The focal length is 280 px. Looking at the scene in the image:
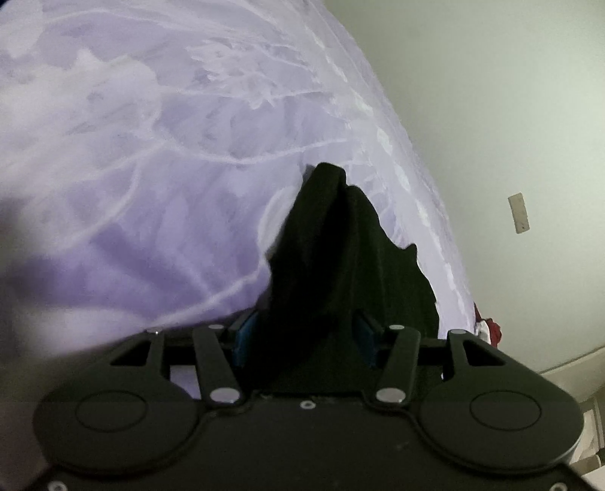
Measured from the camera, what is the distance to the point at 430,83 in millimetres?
1151

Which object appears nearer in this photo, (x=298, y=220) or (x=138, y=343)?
(x=138, y=343)

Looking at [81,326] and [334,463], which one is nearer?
[334,463]

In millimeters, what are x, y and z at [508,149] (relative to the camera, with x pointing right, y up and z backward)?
(1068, 522, -1177)

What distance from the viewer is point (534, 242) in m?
1.346

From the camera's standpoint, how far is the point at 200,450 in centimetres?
4.1

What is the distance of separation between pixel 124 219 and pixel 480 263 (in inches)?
71.96

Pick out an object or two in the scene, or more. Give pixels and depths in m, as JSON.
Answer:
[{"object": "pale switch plate", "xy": [518, 213], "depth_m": 1.313}, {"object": "black garment", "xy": [340, 272], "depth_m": 0.172}]

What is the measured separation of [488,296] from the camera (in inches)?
63.08

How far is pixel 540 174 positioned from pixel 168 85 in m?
1.767

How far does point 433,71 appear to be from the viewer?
111.1 centimetres

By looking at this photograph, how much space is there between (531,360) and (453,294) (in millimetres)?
2013

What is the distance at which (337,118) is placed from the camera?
1.232ft

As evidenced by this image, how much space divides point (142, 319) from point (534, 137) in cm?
174.6

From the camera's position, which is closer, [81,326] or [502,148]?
[81,326]

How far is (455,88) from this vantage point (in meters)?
1.120

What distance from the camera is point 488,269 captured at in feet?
5.004

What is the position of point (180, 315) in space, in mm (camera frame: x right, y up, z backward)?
(-53, -29, -106)
